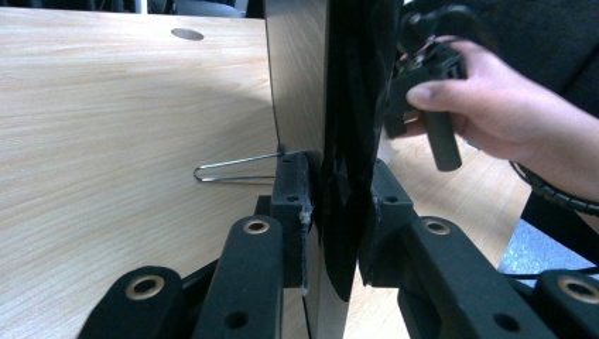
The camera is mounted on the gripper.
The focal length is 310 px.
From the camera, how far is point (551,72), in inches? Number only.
38.3
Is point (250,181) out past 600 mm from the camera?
no
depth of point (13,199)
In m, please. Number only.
0.190
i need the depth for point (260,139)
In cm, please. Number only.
31.7
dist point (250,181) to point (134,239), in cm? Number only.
10.0
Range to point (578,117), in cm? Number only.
22.5
